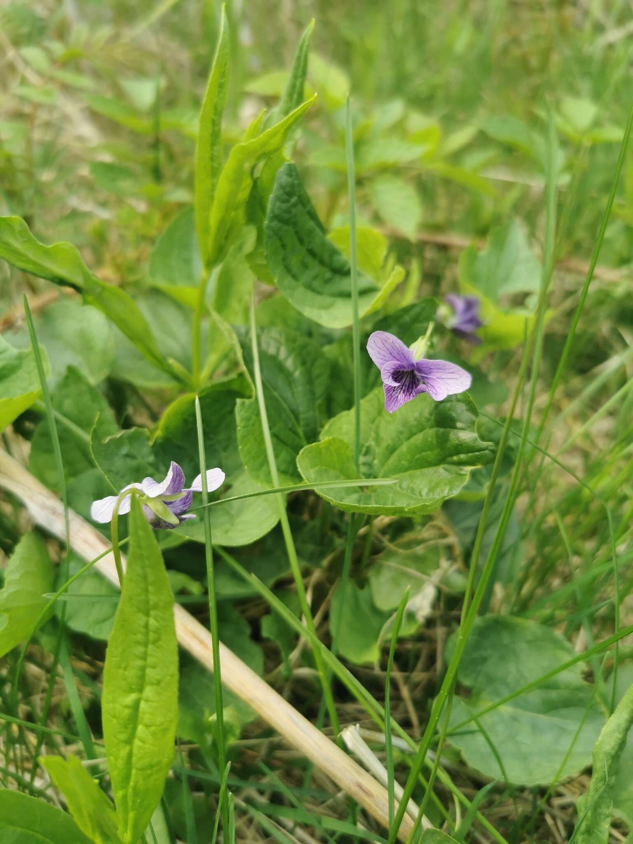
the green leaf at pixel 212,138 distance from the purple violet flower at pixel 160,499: 0.07m
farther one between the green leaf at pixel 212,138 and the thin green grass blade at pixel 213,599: the green leaf
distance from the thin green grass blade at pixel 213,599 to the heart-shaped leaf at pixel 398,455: 0.05m
